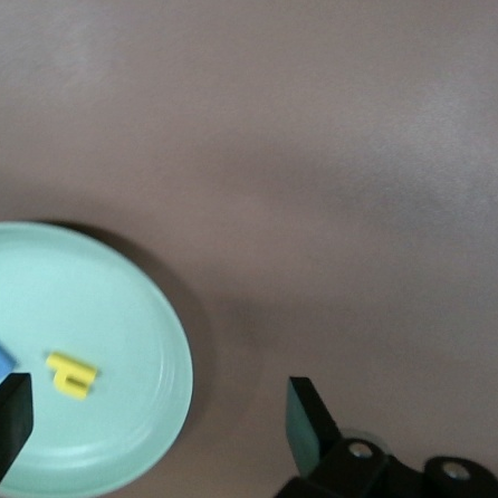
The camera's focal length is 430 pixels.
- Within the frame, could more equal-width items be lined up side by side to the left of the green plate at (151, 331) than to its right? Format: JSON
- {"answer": "no"}
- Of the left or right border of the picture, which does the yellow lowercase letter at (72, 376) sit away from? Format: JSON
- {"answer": "right"}
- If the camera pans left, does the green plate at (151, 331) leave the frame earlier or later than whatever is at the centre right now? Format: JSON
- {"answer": "later"}
